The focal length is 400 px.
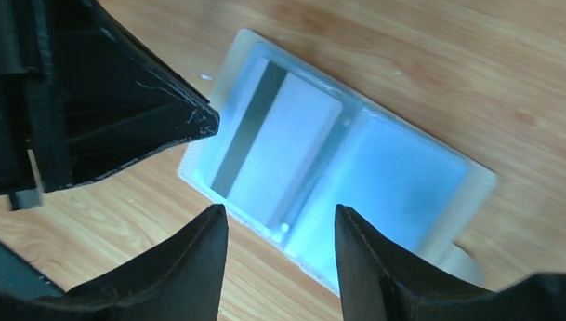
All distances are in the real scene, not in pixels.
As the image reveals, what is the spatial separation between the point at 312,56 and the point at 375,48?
1.35 inches

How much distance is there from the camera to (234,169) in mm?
240

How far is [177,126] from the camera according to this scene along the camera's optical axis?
0.19 m

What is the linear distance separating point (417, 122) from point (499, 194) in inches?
2.09

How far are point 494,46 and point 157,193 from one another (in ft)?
0.72

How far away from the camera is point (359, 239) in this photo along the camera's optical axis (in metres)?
0.10

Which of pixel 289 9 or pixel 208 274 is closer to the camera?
pixel 208 274

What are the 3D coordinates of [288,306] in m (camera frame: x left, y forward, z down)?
(-0.004, 0.248, 0.092)

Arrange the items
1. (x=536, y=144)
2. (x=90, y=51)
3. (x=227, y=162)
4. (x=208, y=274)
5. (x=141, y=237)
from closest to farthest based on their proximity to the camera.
(x=208, y=274) → (x=90, y=51) → (x=536, y=144) → (x=227, y=162) → (x=141, y=237)

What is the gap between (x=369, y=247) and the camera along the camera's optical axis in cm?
9.9

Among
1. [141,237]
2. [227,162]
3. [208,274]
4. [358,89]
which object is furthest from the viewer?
[141,237]

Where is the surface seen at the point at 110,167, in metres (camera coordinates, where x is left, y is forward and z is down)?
(0.074, 0.170, 0.003)

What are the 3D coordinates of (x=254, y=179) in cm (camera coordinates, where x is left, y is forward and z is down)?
(1.7, 23.6, 1.1)

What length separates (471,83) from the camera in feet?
0.64

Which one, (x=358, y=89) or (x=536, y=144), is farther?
(x=358, y=89)

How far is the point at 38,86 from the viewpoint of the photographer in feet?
0.42

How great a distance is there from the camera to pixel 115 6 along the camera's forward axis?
268 mm

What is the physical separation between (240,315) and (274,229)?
2.88 inches

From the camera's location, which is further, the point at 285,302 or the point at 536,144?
the point at 285,302

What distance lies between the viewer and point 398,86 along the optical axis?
207 millimetres

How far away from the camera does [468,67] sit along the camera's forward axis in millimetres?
194

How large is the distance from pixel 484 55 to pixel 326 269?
138 millimetres

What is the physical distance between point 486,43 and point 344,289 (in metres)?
0.14
